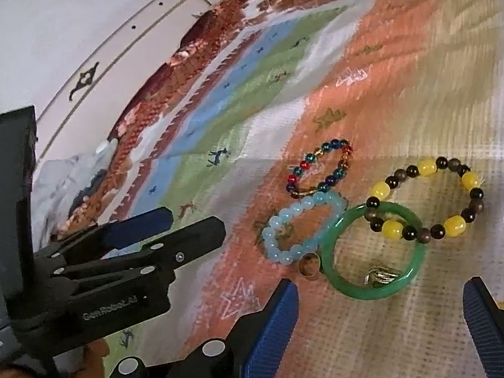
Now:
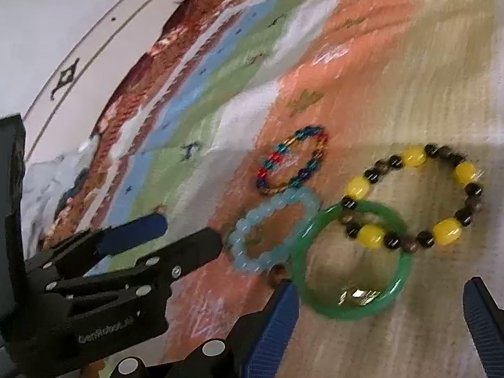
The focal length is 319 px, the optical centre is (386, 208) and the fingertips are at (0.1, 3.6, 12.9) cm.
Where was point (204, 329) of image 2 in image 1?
[233, 312]
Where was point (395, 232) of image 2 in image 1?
[412, 226]
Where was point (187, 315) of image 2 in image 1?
[217, 300]
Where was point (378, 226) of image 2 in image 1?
[397, 221]
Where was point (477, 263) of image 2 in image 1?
[478, 252]
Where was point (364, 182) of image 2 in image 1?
[385, 187]
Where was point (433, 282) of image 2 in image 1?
[443, 267]
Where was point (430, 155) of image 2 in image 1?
[441, 166]
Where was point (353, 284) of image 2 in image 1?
[376, 268]
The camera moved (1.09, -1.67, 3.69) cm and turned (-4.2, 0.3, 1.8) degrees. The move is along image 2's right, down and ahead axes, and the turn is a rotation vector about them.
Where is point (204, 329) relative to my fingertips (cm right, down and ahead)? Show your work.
Same point in image 1: (233, 312)
Lens distortion: too large to triangulate
Estimated depth ≈ 18.7 cm
Right of the camera ≈ -12.8 cm
Down from the camera ≈ 8.5 cm
From the fingertips = (right, down, depth) - fingertips = (-12.8, 8.5, 18.7) - (0.1, 3.6, 12.9) = (-12.9, 4.9, 5.8) cm
Would closing now pinch that exact spot? no
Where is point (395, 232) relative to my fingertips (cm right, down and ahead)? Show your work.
Same point in image 1: (412, 226)
Lens distortion: small
Corrected for the turn = (412, 226) rotated by (4.2, -0.3, -1.8) degrees = (410, 202)
Shift in y = 202 - 232 = -30 px
Pixels from centre = 202 - 208 = -6 px
Depth = (focal length · move down - pixels from centre · move ahead) / shift = (319 · (-1.67) - (-6) · 3.69) / (-30) = (-532.73 - (-22.14)) / (-30) = -510.59 / (-30) = 17.0 cm
Right of the camera = (x - centre x) · depth / focal length = (395 - 386) · 17.0 / 319 = 0.5 cm
Down from the camera = (y - centre y) · depth / focal length = (232 - 208) · 17.0 / 319 = 1.3 cm
From the fingertips = (right, down, depth) - fingertips = (0.5, 1.3, 17.0) - (0.1, 3.6, 12.9) = (0.4, -2.3, 4.1) cm
Would closing now pinch that exact spot? no
